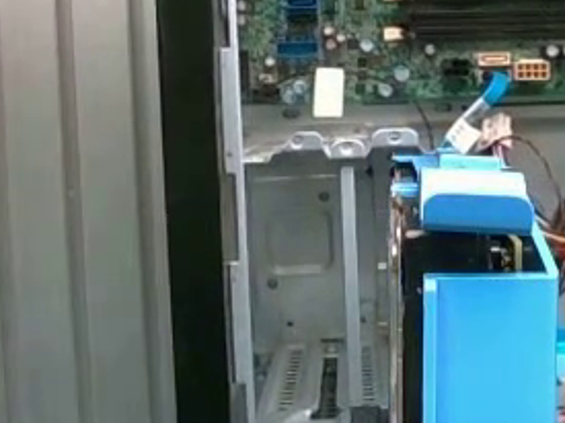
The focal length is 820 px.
I need to know: is the ribbed table @ [15, 144] over 40 inches from the camera?
No

Estimate how far from the lens pixel [50, 124] is.
Looks like 18.4 inches.

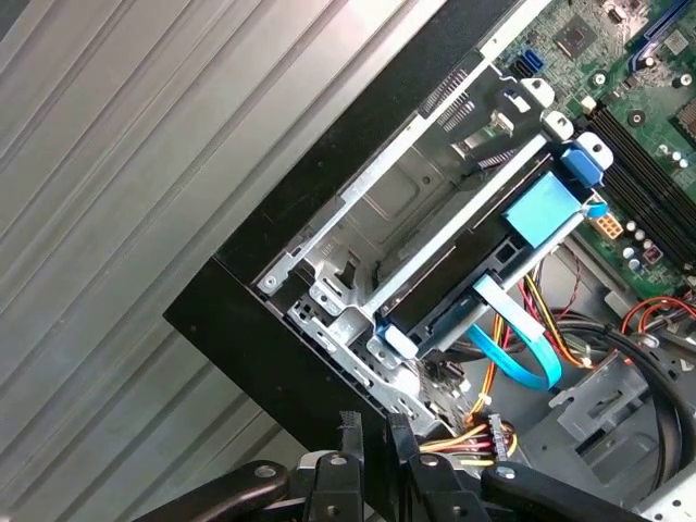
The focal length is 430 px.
I need to know: is pixel [404, 327] over 20 inches from the camera?
No

Estimate how far from the lens the dark flat slab @ [440, 281] is.
Looks like 7.5 inches.

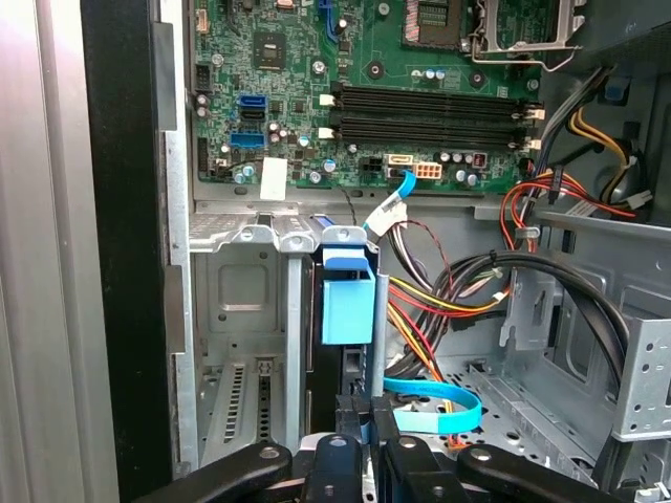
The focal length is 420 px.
I need to know: is the green motherboard @ [356, 63] over 20 inches from the camera?
No

Estimate how far from the lens the disk @ [346, 299] is.
Looks like 6.5 inches.

